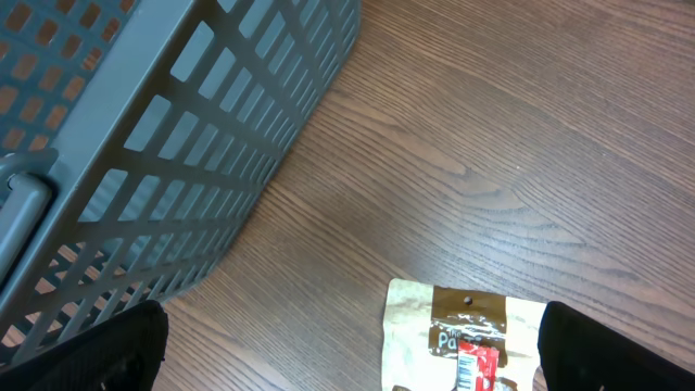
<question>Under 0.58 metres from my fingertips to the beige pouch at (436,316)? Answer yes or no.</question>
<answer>Yes.</answer>
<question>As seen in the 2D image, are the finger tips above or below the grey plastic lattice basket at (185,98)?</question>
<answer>In the 2D image, the finger tips are below the grey plastic lattice basket at (185,98).</answer>
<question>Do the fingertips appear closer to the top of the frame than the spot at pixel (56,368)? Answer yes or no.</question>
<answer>Yes.</answer>
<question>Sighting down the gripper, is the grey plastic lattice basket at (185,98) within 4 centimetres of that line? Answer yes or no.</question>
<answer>No.</answer>
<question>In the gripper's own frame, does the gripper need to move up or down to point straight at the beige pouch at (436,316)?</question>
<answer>Move the gripper down.</answer>
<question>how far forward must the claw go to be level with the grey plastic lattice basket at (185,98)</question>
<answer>3.6 inches ahead.</answer>
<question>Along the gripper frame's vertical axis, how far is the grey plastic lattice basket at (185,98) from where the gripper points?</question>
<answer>Shift 1.6 inches up.</answer>
